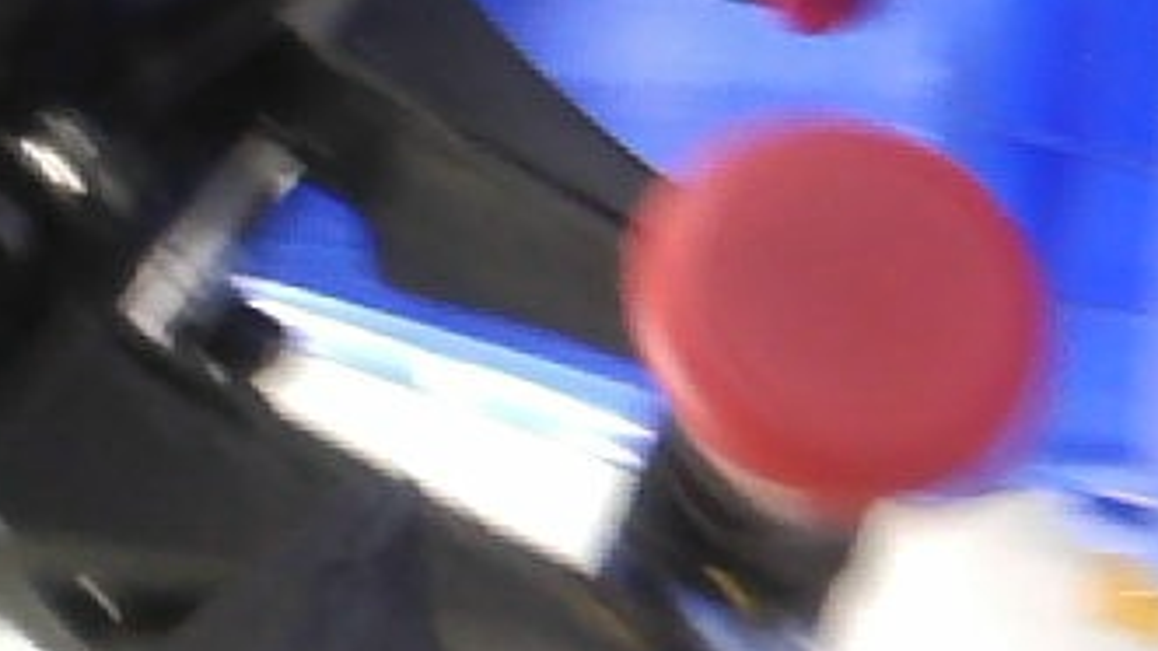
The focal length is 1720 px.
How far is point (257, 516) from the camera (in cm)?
18.9
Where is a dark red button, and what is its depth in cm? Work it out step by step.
Location: (834, 299)
Opposite edges: (744, 138), (936, 480)
Size in the image = sqrt((936 - 744)^2 + (480 - 138)^2) = 392 px
Physical size ≈ 3.5 cm
Depth = focal length * physical size / size in the image = 1720 * 3.5 / 392 = 15.4 cm
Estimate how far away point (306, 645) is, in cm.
9.2
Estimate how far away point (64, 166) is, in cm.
20.0
